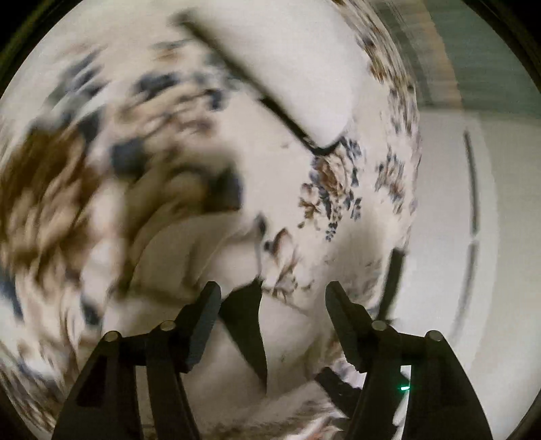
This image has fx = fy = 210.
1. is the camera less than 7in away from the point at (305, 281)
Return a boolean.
False
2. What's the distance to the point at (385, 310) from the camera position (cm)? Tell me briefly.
The depth of the point at (385, 310) is 56.6cm.
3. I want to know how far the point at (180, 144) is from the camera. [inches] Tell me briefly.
Relative to the camera, the point at (180, 144) sits at a depth of 7.4in.
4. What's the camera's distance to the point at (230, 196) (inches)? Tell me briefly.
The point at (230, 196) appears at a camera distance of 9.3in.
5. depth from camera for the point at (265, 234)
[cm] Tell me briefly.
The camera sees the point at (265, 234) at a depth of 27.4cm.
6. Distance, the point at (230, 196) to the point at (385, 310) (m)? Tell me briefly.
Taking depth into account, the point at (230, 196) and the point at (385, 310) are 0.616m apart.
